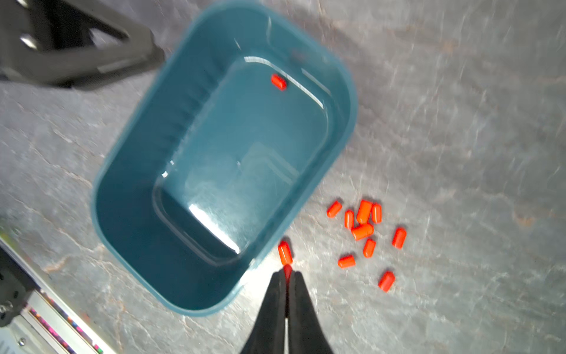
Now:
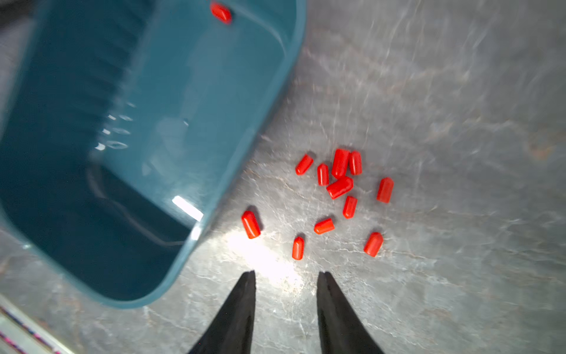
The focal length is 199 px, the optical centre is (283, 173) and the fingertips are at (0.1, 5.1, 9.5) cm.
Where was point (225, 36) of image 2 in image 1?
[279, 101]
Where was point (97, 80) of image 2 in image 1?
[176, 124]
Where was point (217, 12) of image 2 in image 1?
[275, 81]
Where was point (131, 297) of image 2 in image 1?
[195, 308]
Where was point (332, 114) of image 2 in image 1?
[360, 171]
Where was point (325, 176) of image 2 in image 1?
[351, 220]
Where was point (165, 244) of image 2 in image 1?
[214, 264]
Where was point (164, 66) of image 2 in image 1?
[226, 117]
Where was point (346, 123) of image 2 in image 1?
[371, 179]
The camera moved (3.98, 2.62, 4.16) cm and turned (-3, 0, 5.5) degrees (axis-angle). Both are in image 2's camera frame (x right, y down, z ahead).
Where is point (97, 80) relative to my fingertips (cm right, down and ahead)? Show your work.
In image 1: (176, 124)
Lens distortion: small
Without the rotation = (176, 124) rotated by (3, 0, -5.5) degrees = (170, 124)
Disparity in x = 170 - 97 = 73 px
Pixels from centre = 170 - 283 = -113 px
Depth = (focal length × move right - pixels from centre × move ahead) / disparity = (199 × 3.98 - (-113) × 4.16) / 73 = (792.02 - (-470.08)) / 73 = 1262.1 / 73 = 17.3 cm
Right of the camera ≈ -16.2 cm
Down from the camera ≈ -7.5 cm
From the fingertips = (right, down, depth) - fingertips = (-16.2, -7.5, 17.3) - (0.1, 5.1, 9.5) = (-16.3, -12.6, 7.8) cm
Between the fingers? no
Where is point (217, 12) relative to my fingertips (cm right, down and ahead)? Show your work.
In image 1: (275, 81)
Lens distortion: small
Without the rotation = (275, 81) rotated by (3, 0, -5.5) degrees = (265, 69)
Disparity in y = 69 - 12 = 57 px
Pixels from centre = 69 - 173 = -104 px
Depth = (focal length × move down - pixels from centre × move ahead) / disparity = (199 × 2.62 - (-104) × 4.16) / 57 = (521.38 - (-432.64)) / 57 = 954.02 / 57 = 16.7 cm
Right of the camera ≈ -5.6 cm
Down from the camera ≈ -12.6 cm
From the fingertips = (right, down, depth) - fingertips = (-5.6, -12.6, 16.7) - (0.1, 5.1, 9.5) = (-5.7, -17.7, 7.2) cm
Between the fingers? no
